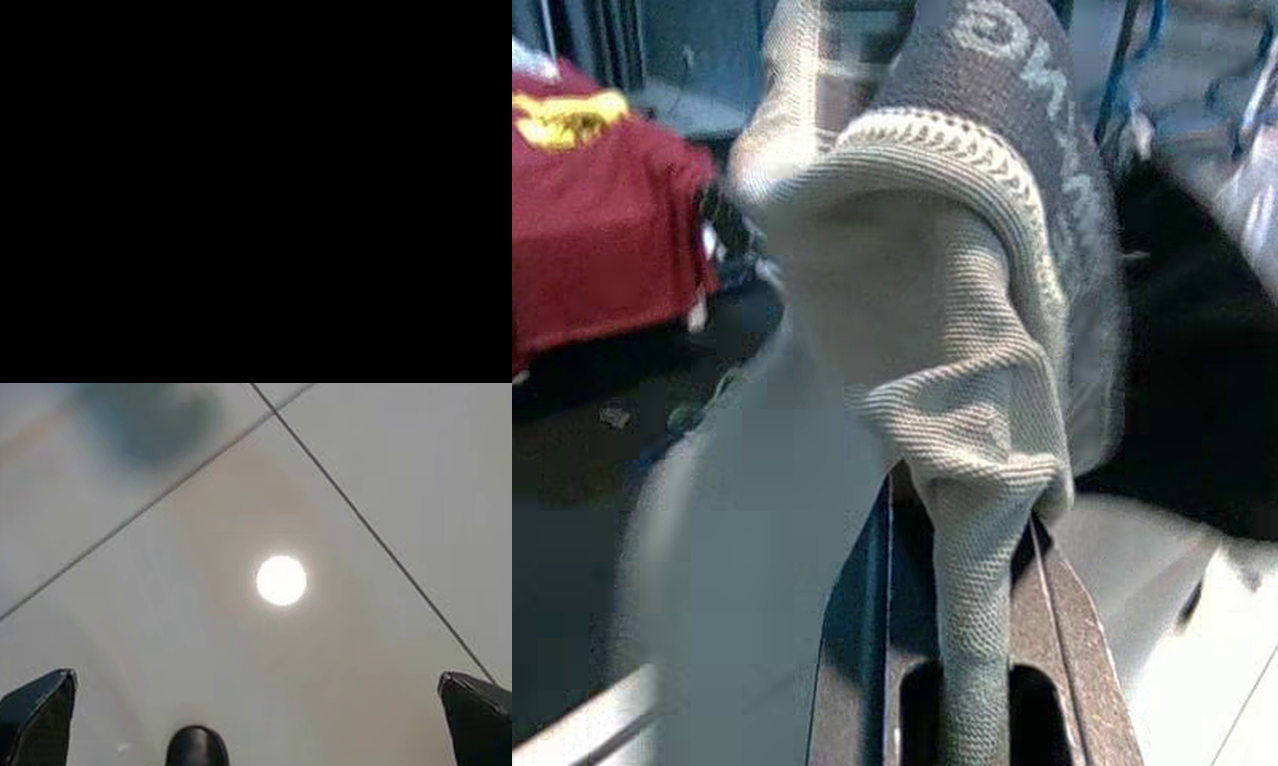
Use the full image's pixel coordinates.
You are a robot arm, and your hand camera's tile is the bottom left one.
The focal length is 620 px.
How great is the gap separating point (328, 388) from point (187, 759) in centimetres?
42.8

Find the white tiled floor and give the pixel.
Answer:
(364, 447)

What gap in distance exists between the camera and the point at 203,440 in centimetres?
70.0

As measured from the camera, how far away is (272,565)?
0.66 m

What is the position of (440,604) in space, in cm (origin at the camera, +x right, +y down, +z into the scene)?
(18.7, 3.1, 64.2)

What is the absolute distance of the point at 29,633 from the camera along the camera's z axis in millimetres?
666

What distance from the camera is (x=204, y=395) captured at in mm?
710

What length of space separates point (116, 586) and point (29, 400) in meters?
0.28

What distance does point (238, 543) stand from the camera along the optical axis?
2.193ft

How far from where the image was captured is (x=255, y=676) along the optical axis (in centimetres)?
63.9

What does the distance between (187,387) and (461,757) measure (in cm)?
66.8

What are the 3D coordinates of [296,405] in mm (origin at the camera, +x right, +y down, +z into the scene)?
(43, -187, 696)

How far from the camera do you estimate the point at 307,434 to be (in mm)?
687

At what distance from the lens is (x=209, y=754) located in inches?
24.25

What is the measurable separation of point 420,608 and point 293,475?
0.20 metres
